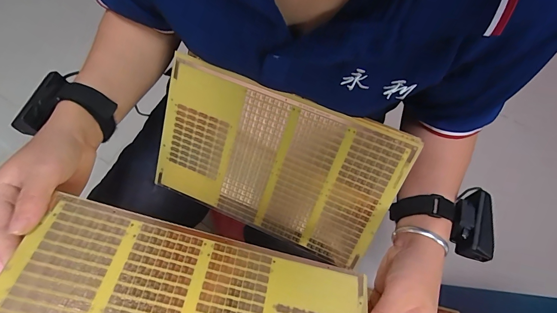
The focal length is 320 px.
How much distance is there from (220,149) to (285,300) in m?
0.194

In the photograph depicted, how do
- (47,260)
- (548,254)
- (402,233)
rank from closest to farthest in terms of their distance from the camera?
(47,260) → (402,233) → (548,254)

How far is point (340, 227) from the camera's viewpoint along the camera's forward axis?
1.285 feet

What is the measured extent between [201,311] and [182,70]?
255 mm

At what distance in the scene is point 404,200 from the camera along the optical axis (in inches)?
14.33

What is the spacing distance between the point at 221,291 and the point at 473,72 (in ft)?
0.914

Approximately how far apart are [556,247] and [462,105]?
1284mm

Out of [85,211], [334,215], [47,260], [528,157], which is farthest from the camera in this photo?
[528,157]

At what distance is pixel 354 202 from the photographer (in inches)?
14.79

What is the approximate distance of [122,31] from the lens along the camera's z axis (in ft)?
1.229

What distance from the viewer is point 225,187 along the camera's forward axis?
41.3cm

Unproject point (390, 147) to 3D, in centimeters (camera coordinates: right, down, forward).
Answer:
(12.1, -1.0, 34.5)

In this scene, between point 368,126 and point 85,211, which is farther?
point 368,126

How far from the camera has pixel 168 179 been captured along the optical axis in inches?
17.03

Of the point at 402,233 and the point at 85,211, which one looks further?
the point at 402,233

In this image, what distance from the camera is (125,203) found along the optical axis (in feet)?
1.325

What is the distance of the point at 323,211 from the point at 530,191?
142.2 cm

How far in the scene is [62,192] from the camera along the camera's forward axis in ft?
0.897

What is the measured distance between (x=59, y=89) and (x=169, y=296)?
0.787ft

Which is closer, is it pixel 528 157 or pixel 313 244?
pixel 313 244

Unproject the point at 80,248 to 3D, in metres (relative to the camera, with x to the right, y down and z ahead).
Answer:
(-0.158, 0.073, 0.255)

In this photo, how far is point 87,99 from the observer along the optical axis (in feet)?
1.085

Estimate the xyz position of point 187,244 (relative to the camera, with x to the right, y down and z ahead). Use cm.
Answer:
(-8.0, 7.7, 28.3)
